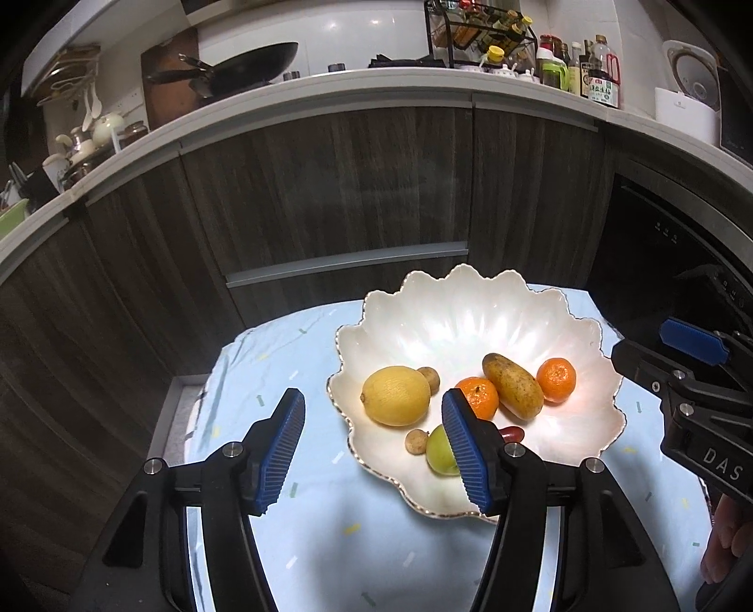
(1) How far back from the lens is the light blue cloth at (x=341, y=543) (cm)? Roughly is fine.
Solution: It's about 18 centimetres away.
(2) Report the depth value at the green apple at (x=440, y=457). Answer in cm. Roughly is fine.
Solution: About 20 centimetres.
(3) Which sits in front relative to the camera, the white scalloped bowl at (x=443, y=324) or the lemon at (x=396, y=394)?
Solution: It looks like the lemon is nearer.
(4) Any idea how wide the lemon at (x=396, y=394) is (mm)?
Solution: It measures about 59 millimetres.
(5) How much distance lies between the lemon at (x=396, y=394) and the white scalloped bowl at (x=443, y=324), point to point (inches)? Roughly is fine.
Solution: It comes to 5 inches.
